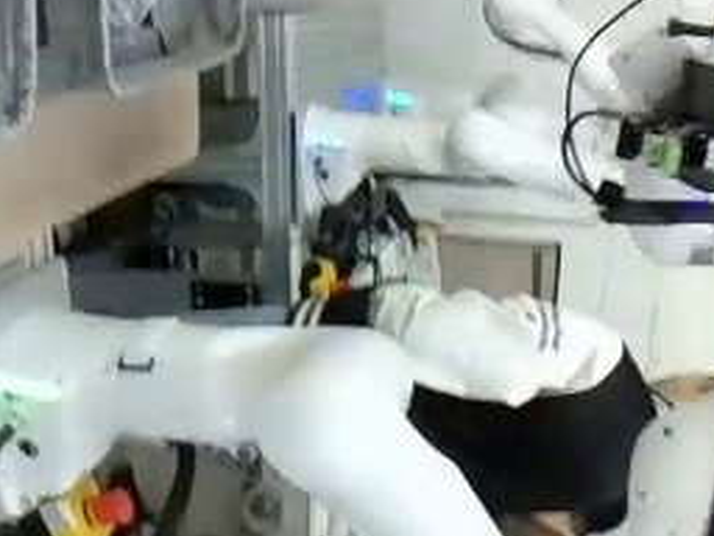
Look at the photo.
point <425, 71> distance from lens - 3.4 m
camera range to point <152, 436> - 0.9 m
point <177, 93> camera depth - 1.0 m
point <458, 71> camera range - 3.4 m
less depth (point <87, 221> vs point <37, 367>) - Point <37, 367>
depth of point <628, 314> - 3.5 m
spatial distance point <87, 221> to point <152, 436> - 1.5 m
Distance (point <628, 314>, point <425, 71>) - 1.1 m
